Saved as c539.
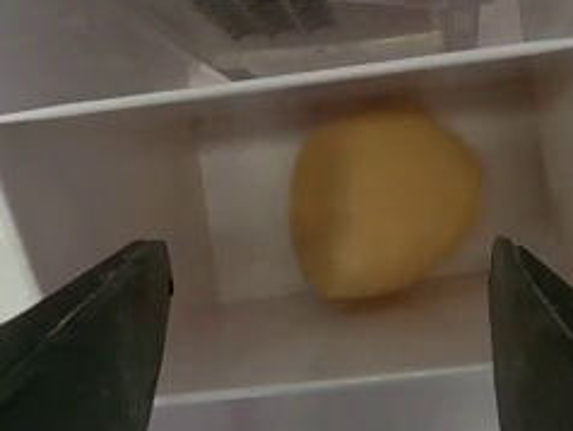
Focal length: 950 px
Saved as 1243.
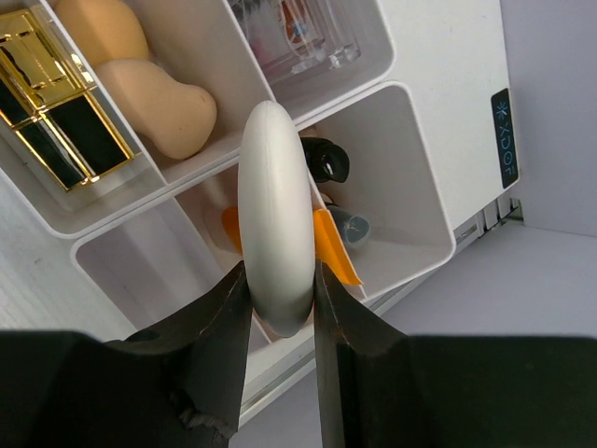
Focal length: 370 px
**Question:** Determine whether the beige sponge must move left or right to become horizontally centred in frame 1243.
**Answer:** right

